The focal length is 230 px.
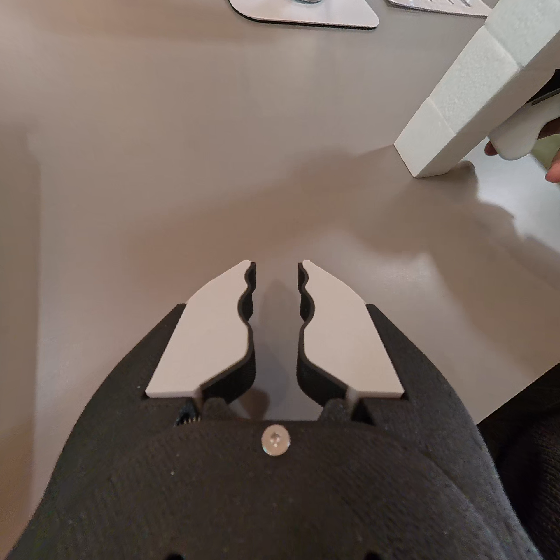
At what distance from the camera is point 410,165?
0.247 m

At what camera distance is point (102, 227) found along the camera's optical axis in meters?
0.161

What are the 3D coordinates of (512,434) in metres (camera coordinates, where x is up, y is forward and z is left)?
(-0.138, 0.209, -0.207)

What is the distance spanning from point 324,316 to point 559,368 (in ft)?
0.989

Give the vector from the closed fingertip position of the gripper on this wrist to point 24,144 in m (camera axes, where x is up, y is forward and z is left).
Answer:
(0.088, 0.025, 0.183)

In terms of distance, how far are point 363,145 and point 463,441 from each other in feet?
0.886

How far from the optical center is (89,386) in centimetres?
12.8

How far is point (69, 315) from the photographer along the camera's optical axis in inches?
5.43

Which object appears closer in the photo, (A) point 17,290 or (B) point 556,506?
(A) point 17,290

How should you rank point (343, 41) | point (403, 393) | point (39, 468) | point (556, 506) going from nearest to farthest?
1. point (403, 393)
2. point (39, 468)
3. point (556, 506)
4. point (343, 41)

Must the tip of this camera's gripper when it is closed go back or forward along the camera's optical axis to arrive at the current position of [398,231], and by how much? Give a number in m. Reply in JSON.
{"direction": "forward", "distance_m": 0.072}

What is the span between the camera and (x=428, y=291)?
0.199 m

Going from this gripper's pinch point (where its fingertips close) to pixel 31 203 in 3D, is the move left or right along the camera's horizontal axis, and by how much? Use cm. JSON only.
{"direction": "left", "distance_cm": 16.3}

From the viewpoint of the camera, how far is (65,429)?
12.0 centimetres

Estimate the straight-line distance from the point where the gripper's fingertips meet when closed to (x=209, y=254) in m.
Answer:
0.056

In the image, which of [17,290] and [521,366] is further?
[521,366]

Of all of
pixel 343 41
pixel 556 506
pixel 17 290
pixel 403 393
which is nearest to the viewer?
pixel 403 393

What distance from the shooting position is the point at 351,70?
296 mm

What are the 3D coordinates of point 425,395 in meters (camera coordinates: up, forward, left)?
(-0.031, 0.062, -0.039)

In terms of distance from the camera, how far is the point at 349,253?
19.6 cm

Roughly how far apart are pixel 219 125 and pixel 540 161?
0.413 metres

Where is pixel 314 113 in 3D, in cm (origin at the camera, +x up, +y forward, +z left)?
(17.9, 25.1, -3.7)

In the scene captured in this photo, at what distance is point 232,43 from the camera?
0.264 meters

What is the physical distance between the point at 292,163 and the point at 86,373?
0.218 metres

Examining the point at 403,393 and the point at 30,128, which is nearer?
the point at 403,393

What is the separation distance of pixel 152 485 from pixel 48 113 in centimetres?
26.8

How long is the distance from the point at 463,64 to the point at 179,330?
0.912ft
